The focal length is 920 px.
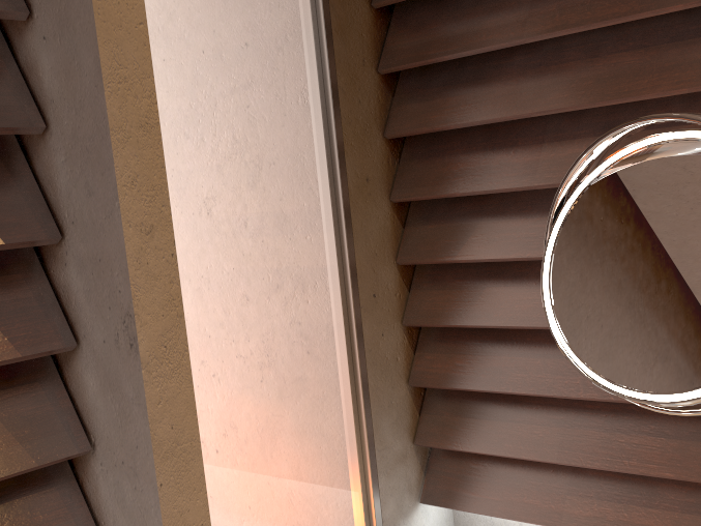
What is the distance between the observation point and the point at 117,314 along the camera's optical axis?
1541 mm

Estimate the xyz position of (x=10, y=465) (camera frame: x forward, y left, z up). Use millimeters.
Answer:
(1527, 567, -338)

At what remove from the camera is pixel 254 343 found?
7.89 ft

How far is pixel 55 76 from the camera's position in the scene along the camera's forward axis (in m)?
1.57

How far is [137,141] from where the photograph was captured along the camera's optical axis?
1.52 metres

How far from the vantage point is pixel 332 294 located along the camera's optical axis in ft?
8.63

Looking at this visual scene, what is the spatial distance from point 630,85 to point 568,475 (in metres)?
1.08

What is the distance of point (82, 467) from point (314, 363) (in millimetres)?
971

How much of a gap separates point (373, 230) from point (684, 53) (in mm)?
986

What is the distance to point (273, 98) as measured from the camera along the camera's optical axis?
8.15 feet

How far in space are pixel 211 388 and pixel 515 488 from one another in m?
0.96

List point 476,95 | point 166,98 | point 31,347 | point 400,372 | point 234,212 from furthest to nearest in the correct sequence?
point 400,372
point 476,95
point 234,212
point 166,98
point 31,347

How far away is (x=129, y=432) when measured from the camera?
156 cm

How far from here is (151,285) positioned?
154cm

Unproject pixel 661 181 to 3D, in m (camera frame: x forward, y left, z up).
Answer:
(0.57, -0.19, 0.05)

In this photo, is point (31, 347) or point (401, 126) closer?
point (31, 347)

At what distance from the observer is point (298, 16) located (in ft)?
8.41

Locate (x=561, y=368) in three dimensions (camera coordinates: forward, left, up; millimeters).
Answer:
(2488, -577, -287)

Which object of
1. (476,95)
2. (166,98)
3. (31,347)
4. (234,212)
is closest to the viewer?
(31,347)

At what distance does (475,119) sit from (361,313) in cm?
64

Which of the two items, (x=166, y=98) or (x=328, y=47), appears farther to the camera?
(x=328, y=47)

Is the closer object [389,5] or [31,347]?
[31,347]

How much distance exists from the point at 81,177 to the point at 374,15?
1430 millimetres
